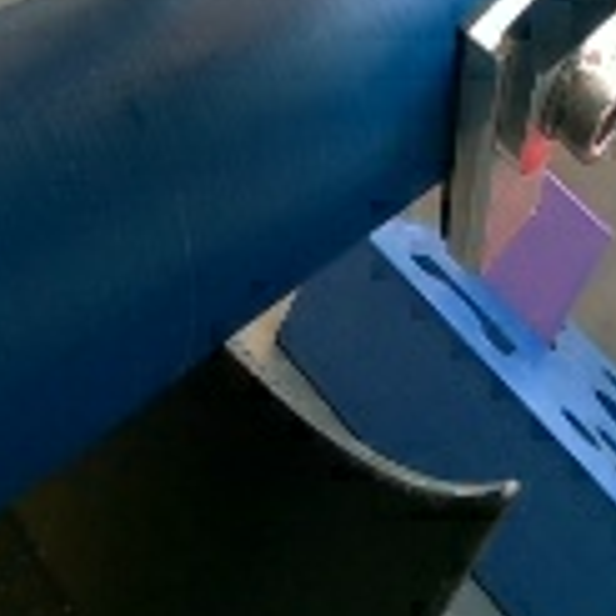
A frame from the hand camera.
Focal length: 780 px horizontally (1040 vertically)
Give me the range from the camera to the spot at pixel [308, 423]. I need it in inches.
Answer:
5.0
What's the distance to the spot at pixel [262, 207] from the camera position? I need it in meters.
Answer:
0.099
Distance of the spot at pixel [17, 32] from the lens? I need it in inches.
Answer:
3.7
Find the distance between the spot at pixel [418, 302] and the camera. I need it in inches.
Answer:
11.4
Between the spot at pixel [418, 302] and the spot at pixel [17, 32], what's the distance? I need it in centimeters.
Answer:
21.1
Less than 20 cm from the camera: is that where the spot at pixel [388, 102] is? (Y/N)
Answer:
Y
